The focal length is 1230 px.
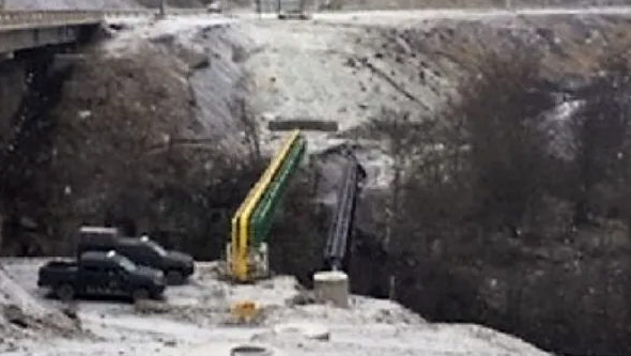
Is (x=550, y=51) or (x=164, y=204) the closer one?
(x=164, y=204)

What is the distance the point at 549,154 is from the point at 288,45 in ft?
55.0

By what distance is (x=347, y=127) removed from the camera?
53.3 m

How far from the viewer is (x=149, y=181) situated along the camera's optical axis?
43.9m

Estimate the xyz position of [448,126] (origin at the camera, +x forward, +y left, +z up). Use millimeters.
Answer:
(51477, -5549, 2152)

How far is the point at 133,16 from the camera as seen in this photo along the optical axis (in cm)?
6116

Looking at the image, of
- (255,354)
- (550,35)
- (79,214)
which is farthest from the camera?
(550,35)

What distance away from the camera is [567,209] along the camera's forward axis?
46659 mm

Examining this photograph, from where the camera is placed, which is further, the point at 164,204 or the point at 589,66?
the point at 589,66

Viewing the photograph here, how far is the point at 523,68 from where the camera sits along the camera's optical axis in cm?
6529

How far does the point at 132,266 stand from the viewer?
2877cm

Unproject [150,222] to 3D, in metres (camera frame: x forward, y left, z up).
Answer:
(41.61, 5.62, -1.52)

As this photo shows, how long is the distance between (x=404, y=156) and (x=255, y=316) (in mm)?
22622

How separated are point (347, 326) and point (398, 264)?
52.5 ft

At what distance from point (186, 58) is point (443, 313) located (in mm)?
21447

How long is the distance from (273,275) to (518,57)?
4006cm

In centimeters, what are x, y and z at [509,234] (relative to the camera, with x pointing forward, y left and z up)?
(4437, -694, -202)

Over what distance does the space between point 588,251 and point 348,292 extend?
1562cm

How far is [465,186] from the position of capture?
44888 millimetres

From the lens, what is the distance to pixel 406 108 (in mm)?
58184

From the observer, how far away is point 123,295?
28.3 meters

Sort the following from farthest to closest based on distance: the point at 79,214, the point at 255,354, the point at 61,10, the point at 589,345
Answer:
the point at 61,10
the point at 79,214
the point at 589,345
the point at 255,354

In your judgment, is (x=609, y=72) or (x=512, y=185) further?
(x=609, y=72)
